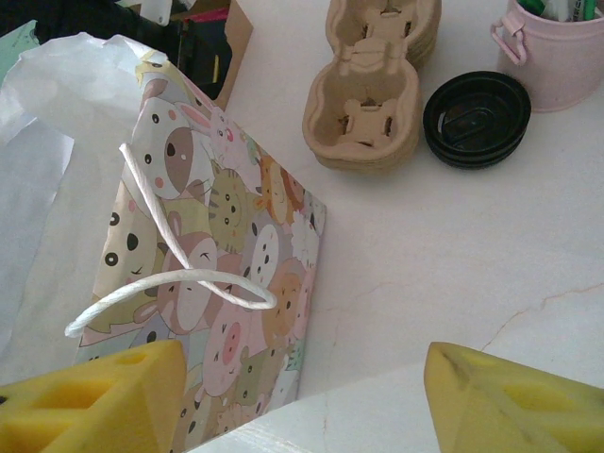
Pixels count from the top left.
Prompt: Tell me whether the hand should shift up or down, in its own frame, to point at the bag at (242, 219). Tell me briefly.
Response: The gripper should go down.

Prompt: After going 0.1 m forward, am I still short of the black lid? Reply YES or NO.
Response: YES

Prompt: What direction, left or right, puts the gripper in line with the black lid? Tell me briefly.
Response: Right, no doubt.

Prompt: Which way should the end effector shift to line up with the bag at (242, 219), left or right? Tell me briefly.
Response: Looks like left.

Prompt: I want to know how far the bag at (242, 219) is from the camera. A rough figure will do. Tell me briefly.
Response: Looks like 0.24 m.

